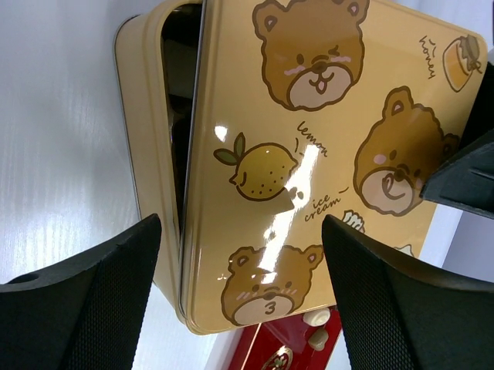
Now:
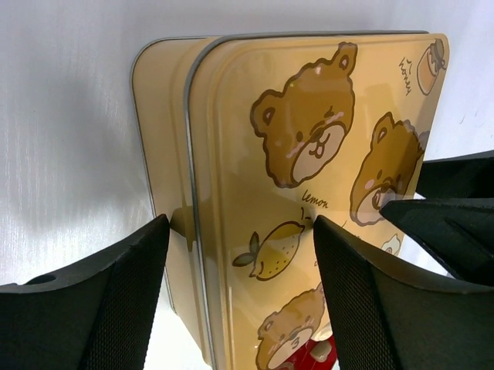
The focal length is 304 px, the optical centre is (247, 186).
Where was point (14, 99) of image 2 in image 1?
[65, 75]
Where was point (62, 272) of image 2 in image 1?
on the gripper
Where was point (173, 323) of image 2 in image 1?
hidden
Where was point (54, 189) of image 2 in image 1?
[89, 151]
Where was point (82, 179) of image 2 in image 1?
[111, 145]
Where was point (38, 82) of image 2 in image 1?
[83, 62]
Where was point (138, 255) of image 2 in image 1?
on the gripper
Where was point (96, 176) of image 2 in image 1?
[122, 144]
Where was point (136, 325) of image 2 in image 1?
on the gripper
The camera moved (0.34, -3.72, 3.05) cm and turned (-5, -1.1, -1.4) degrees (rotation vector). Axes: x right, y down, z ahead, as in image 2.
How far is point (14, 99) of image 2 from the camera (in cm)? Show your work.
Match in image 1: (65, 75)
Lens distortion: small
With the camera's turn undone = (65, 75) rotated by (5, 1.1, 1.4) degrees = (69, 41)
Parallax in y = 41 − 99 = -58 px
Pixels from centre = 41 − 186 = -145 px
Depth = (focal length × move down − pixels from centre × move ahead) ÷ parallax = (304 × (-3.72) − (-145) × 3.05) ÷ (-58) = (-1130.88 − (-442.25)) ÷ (-58) = -688.63 ÷ (-58) = 11.9 cm
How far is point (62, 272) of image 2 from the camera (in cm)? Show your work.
Match in image 1: it moves with the camera, so can't triangulate
Depth ≈ 8.0 cm
